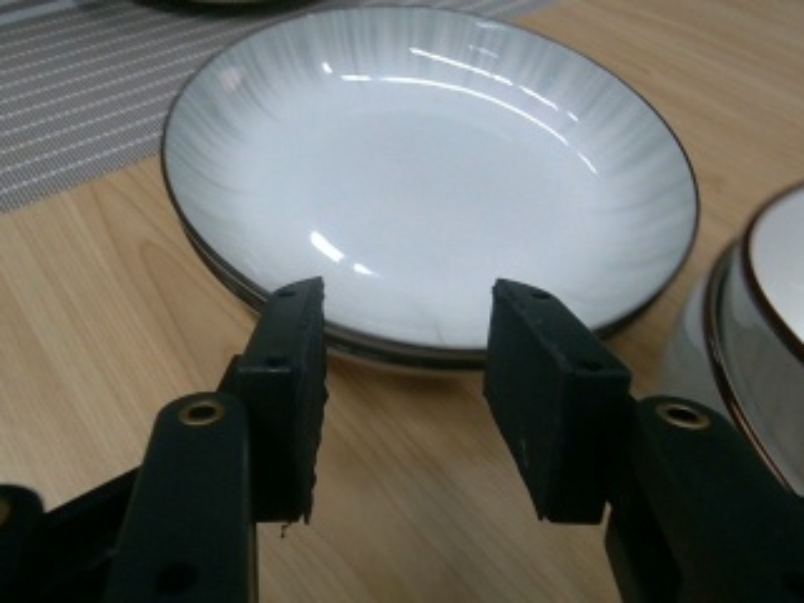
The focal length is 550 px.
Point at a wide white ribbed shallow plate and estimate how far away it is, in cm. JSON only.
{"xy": [425, 162], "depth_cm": 22.9}
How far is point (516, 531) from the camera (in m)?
0.147
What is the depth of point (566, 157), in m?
0.224
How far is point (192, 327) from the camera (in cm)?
18.2
